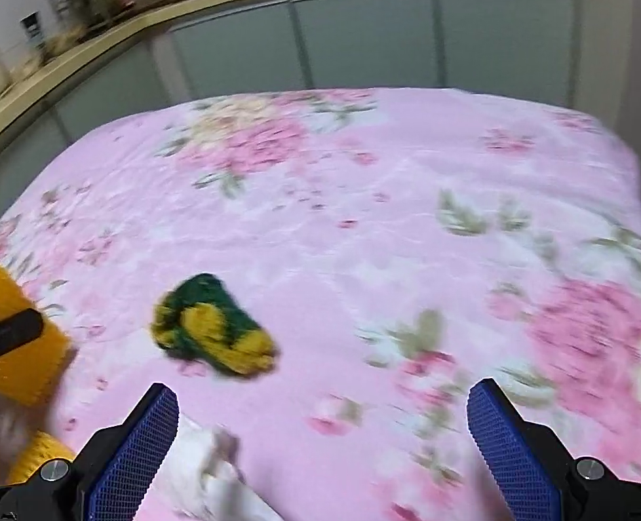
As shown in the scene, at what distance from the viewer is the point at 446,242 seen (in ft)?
0.748

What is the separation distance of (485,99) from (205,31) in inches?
35.49

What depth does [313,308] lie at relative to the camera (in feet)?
0.708

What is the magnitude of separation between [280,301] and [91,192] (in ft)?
0.876

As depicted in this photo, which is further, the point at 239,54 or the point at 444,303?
the point at 239,54

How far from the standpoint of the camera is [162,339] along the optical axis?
19.7cm

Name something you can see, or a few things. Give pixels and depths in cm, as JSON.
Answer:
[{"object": "white tissue", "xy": [229, 487], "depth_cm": 13.4}]

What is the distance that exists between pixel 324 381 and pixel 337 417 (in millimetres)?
20

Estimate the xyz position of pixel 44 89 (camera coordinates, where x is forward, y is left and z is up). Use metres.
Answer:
(0.634, 0.567, 0.361)

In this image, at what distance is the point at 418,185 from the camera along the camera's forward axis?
26.8cm

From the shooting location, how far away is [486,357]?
173mm

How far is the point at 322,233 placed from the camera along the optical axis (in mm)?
254

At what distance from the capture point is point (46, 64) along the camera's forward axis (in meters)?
0.876

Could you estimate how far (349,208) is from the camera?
266 millimetres

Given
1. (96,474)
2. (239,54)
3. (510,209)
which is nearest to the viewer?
(96,474)

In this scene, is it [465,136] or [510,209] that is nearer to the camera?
[510,209]

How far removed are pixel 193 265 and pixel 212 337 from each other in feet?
0.294

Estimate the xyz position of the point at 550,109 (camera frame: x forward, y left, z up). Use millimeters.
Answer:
(326, -222, 150)
